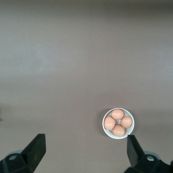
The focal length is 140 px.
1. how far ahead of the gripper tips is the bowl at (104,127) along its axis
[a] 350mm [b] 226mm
[a]
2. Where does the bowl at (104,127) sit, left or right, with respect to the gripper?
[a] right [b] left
[a]
